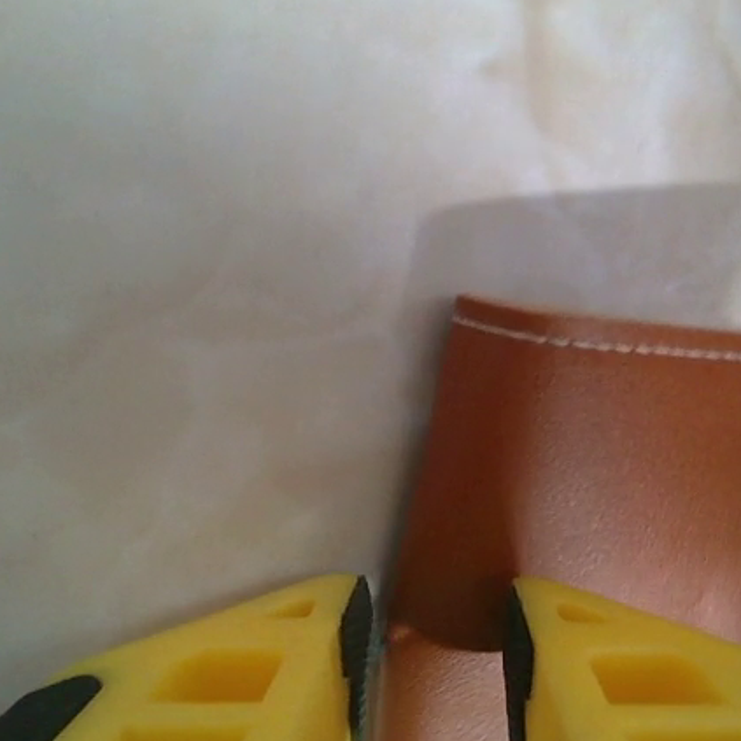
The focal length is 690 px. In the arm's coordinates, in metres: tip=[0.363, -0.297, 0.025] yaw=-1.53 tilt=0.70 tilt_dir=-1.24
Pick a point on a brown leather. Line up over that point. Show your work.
Brown leather: pixel (647, 465)
Spot straight below the gripper: (437, 607)
Error right in the picture ≈ 0.029 m
Error up in the picture ≈ 0.017 m
Picture right, in the arm's axes = (cos(yaw), sin(yaw)) = (cos(-1.53), sin(-1.53)) = (0.041, -0.999)
Picture up, in the arm's axes = (-sin(yaw), cos(yaw)) = (0.999, 0.041)
Move = error right × picture right + error up × picture up = 0.029 × (0.041, -0.999) + 0.017 × (0.999, 0.041) = (0.018, -0.028) m
Goal = tip + move = (0.363, -0.297) + (0.018, -0.028) = (0.381, -0.325) m
Length of the move = √(0.018² + (-0.028)²) = 0.033 m
Lined up already (within 0.02 m)? 0.033 ≥ 0.02, so no
